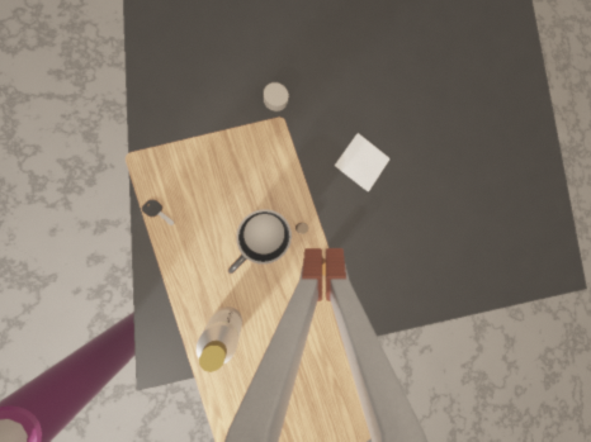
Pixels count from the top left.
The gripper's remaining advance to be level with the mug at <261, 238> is 0.218 meters.
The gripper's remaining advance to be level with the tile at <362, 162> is 0.340 meters.
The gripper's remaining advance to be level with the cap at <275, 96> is 0.355 meters.
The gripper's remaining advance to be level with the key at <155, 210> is 0.213 meters.
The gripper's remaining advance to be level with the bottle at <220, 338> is 0.071 meters.
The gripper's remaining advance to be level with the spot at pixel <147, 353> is 0.089 meters.
